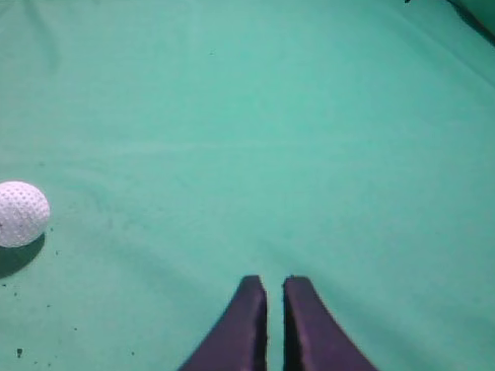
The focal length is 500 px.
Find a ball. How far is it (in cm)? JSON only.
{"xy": [12, 211], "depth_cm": 28.1}
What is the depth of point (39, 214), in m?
0.294
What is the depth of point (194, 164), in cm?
36.1
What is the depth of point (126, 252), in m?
0.295
